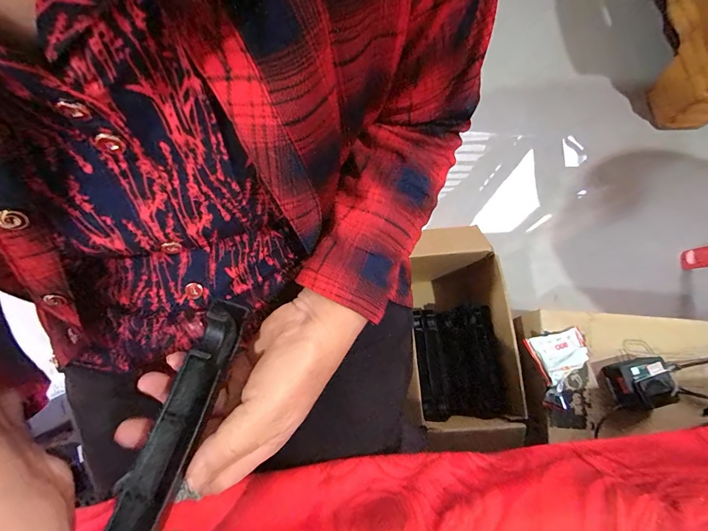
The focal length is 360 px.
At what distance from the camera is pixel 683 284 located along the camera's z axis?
0.944 metres

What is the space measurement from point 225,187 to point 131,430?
6.18 inches

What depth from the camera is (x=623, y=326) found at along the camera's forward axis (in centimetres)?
68.5

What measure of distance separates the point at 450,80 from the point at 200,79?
0.542 ft

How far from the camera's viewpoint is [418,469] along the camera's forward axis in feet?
1.095

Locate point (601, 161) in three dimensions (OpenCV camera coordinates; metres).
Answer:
(0.849, -0.358, 1.233)

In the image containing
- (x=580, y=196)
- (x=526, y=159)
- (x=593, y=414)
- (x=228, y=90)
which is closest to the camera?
(x=228, y=90)

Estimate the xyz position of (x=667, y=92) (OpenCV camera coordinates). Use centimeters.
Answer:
(90.8, -50.0, 104.0)

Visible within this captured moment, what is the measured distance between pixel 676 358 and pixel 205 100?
858 mm

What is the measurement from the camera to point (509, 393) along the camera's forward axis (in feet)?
2.098

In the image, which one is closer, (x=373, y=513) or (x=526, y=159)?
(x=373, y=513)

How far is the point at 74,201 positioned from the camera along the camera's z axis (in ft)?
0.618

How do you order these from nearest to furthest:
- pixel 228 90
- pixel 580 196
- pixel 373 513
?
1. pixel 228 90
2. pixel 373 513
3. pixel 580 196

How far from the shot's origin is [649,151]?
1.103 meters

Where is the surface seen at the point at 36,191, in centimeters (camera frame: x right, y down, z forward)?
(-15.5, -3.6, 17.6)

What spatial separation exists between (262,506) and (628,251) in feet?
4.204

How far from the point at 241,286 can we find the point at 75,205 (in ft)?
0.371

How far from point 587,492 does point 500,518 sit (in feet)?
0.288

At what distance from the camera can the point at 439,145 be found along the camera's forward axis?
0.279 metres

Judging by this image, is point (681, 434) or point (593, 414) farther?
point (593, 414)

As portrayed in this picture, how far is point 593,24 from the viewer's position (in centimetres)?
124.2

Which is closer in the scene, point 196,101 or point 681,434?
point 196,101

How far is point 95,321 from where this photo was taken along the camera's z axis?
0.285 metres
